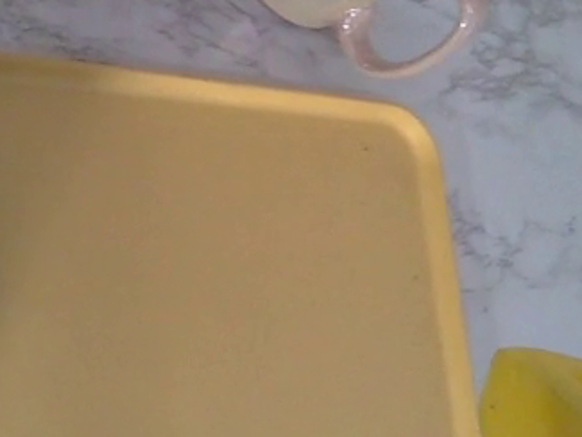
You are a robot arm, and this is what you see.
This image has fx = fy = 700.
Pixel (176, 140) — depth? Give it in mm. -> Around 332 mm.
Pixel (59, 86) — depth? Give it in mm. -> Around 300 mm.
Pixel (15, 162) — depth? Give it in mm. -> Around 282 mm.
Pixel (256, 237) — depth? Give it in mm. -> Around 351 mm.
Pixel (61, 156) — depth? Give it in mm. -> Around 296 mm.
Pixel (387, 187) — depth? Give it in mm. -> Around 411 mm.
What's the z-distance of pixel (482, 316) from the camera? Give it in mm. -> Around 443 mm.
